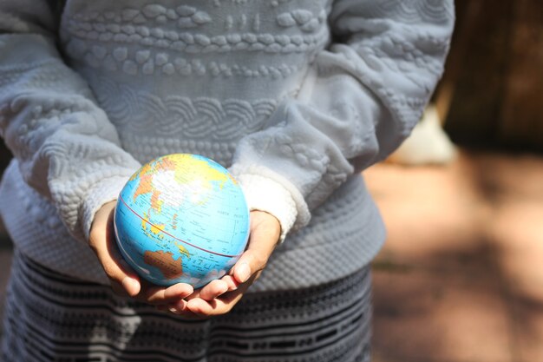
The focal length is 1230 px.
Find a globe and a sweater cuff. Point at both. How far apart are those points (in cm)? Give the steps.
Globe: at (181, 220), depth ≈ 99.9 cm
Sweater cuff: at (274, 200), depth ≈ 103.2 cm
Difference across the image ≈ 7.7 cm
Depth difference = 103.2 - 99.9 = 3.3 cm
Distance = sqrt(difference across the image^2 + depth difference^2) = sqrt(7.7^2 + 3.3^2) = 8.4 cm
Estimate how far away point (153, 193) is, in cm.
100.6
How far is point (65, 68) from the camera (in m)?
1.11
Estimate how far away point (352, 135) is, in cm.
108.4
